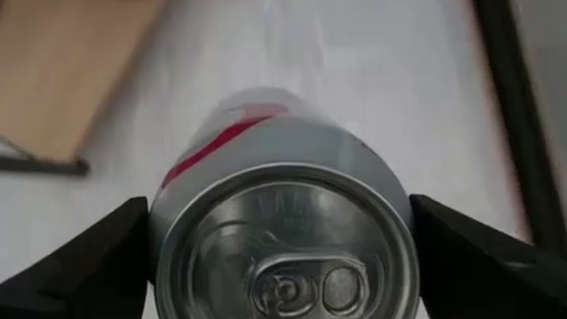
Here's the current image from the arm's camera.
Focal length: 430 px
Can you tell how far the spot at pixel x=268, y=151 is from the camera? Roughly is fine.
around 4 inches
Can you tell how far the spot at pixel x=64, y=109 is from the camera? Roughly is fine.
around 10 inches
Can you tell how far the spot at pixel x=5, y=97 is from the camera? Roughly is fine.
around 10 inches
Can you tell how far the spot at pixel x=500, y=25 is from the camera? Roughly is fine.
around 14 inches
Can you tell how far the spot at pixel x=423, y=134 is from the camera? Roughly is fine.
around 13 inches
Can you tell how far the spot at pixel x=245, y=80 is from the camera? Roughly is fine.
around 13 inches
